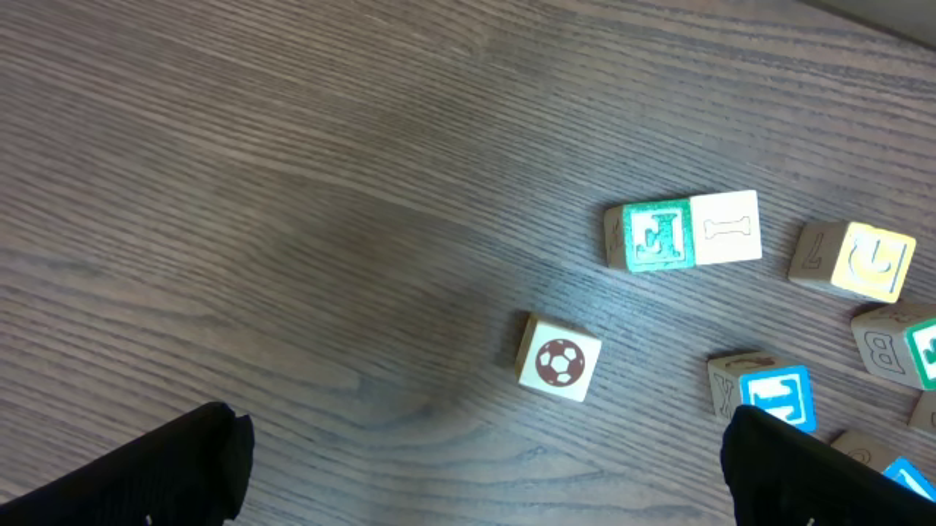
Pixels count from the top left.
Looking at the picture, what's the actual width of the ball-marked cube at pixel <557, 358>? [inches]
I'd put it at 1.3in.
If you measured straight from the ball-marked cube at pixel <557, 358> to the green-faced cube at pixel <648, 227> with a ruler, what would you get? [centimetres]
7.0cm or so.
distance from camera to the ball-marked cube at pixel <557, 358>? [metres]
0.210m, roughly.
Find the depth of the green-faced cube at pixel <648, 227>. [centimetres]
The camera is 20.8cm from the green-faced cube at pixel <648, 227>.
